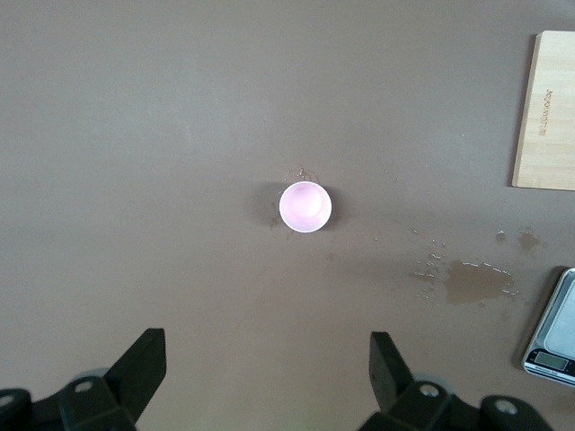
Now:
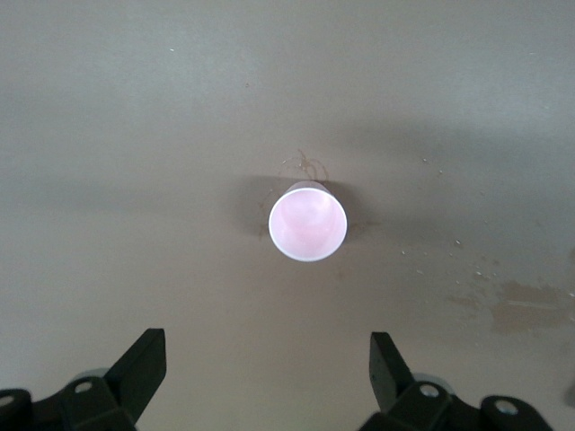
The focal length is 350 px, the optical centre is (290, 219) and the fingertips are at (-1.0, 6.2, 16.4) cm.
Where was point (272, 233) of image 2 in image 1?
[280, 222]
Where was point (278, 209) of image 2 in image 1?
[283, 199]
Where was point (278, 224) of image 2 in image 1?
[284, 210]
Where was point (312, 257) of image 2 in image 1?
[308, 230]
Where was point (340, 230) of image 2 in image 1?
[328, 212]
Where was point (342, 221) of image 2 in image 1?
[330, 205]
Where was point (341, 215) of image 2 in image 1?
[329, 202]
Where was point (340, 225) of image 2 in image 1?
[329, 209]
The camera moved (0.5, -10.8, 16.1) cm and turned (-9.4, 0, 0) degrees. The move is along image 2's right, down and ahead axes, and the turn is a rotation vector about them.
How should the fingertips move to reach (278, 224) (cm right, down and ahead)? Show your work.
Same point in image 1: (284, 210)
Lens distortion: small
With the camera's turn undone = (284, 210) rotated by (9.4, 0, 0) degrees = (284, 152)
Shift in y = 152 − 224 = -72 px
Pixels from centre = 152 − 219 = -67 px
Depth = (focal length × move down − pixels from centre × move ahead) / shift = (350 × (-10.8) − (-67) × 16.1) / (-72) = (-3780 − (-1078.7)) / (-72) = -2701.3 / (-72) = 37.5 cm
Right of the camera = (x − centre x) × depth / focal length = (278 − 290) × 37.5 / 350 = -1.3 cm
Down from the camera = (y − centre y) × depth / focal length = (224 − 219) × 37.5 / 350 = 0.5 cm
Offset = (right, down, depth) − fingertips = (-1.3, 0.5, 37.5) − (-1.0, 6.2, 16.4) = (-0.3, -5.7, 21.1) cm
Would closing now pinch that exact spot? no
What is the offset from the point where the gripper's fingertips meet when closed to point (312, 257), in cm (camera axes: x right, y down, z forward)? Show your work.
Same point in image 1: (308, 230)
Lens distortion: small
With the camera's turn undone = (308, 230) rotated by (9.4, 0, 0) degrees = (308, 172)
Shift in y = 172 − 257 = -85 px
Pixels from centre = 172 − 219 = -47 px
Depth = (focal length × move down − pixels from centre × move ahead) / shift = (350 × (-10.8) − (-47) × 16.1) / (-85) = (-3780 − (-756.7)) / (-85) = -3023.3 / (-85) = 35.6 cm
Right of the camera = (x − centre x) × depth / focal length = (312 − 290) × 35.6 / 350 = 2.2 cm
Down from the camera = (y − centre y) × depth / focal length = (257 − 219) × 35.6 / 350 = 3.9 cm
Offset = (right, down, depth) − fingertips = (2.2, 3.9, 35.6) − (-1.0, 6.2, 16.4) = (3.2, -2.3, 19.2) cm
Would closing now pinch that exact spot? no
